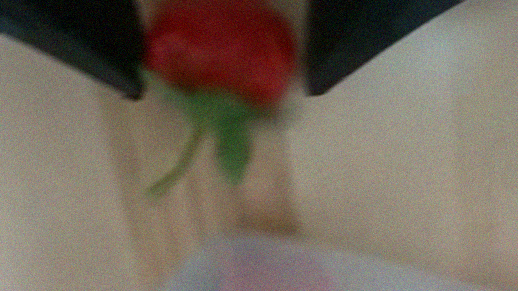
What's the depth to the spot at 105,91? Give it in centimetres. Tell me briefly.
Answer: Somewhere near 11.4 centimeters.
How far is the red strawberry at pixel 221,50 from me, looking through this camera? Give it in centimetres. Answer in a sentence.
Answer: The depth is 10.0 centimeters.
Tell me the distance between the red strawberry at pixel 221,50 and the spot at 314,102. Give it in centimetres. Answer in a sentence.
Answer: They're about 2.8 centimeters apart.
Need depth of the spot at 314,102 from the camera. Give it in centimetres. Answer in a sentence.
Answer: It's roughly 11.3 centimeters from the lens.
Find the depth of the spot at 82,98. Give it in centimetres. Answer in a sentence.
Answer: It's roughly 11.5 centimeters from the lens.
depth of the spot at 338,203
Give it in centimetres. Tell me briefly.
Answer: 11.9 centimeters, roughly.
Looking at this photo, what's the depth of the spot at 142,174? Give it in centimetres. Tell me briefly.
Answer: Looks like 11.9 centimeters.
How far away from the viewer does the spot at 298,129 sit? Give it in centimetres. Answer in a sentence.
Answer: Its depth is about 11.5 centimeters.
